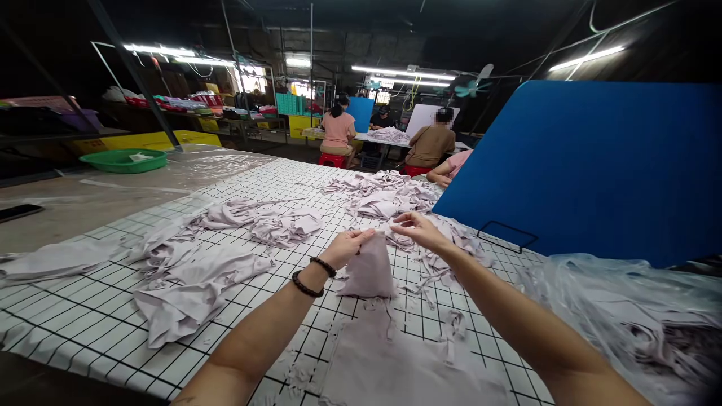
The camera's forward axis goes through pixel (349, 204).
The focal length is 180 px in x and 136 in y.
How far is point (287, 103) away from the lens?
4.315 metres

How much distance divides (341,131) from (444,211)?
72.22 inches

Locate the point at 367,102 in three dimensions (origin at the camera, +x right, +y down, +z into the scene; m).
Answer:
(0.229, -1.716, 2.254)

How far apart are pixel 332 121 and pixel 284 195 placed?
1.661 m

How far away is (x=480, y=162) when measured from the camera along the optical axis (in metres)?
0.601

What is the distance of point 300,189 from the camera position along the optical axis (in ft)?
2.987

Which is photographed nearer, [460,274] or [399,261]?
[460,274]

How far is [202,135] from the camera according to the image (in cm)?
167.2

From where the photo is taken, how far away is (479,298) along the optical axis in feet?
0.945

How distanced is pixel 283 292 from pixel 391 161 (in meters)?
3.631

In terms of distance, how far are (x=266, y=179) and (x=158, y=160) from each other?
579 millimetres

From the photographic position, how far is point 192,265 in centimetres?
44.9

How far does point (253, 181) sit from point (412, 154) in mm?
1873

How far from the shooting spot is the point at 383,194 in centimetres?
86.1

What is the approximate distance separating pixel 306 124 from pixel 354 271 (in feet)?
16.176

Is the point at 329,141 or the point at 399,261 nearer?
the point at 399,261

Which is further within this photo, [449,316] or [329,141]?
[329,141]

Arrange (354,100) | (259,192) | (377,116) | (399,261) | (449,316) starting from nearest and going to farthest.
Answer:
(449,316) < (399,261) < (259,192) < (354,100) < (377,116)

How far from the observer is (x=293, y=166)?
3.802 feet

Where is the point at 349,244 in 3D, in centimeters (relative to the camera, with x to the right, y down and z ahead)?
(-0.1, 9.9, 32.8)

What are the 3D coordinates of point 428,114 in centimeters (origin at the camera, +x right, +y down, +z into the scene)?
(90.4, -137.3, 203.2)

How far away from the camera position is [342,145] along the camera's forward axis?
2234 millimetres

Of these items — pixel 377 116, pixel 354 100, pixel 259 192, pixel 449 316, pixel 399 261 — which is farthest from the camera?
pixel 377 116
